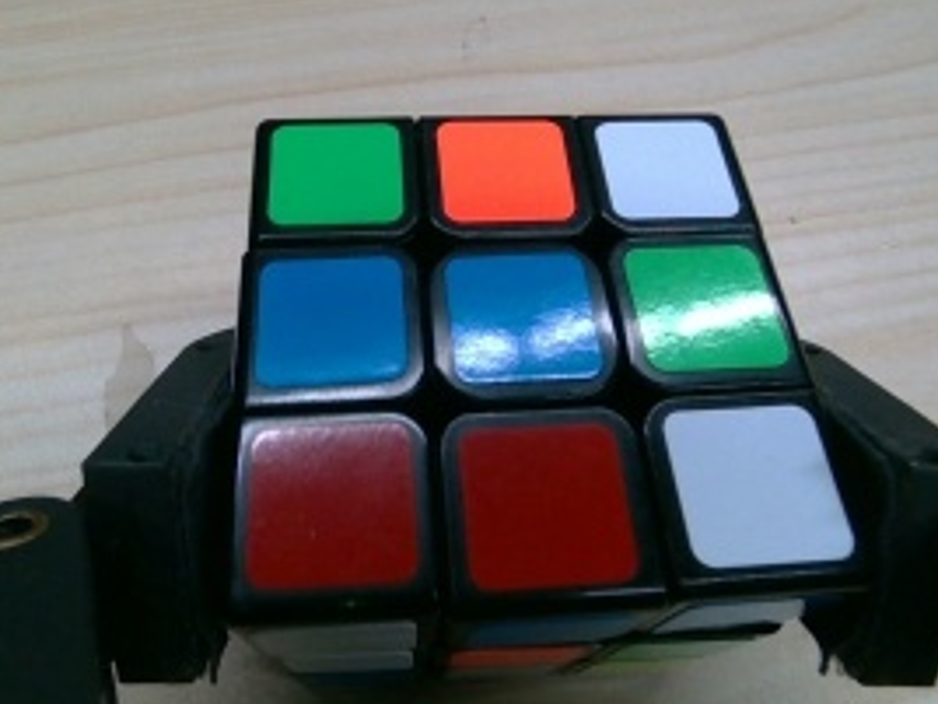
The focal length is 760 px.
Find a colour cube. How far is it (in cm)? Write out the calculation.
Pixel: (537, 495)
Edge pixels: (240, 400), (814, 392)
Size in pixels = sqrt((814 - 240)**2 + (400 - 392)**2) = 574 px
Actual size ~ 5.4 cm
Distance = focal length * actual size / size in pixels = 760 * 5.4 / 574 = 7.1 cm
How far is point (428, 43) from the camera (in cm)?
18.0
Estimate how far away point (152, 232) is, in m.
0.151
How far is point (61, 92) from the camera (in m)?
0.169
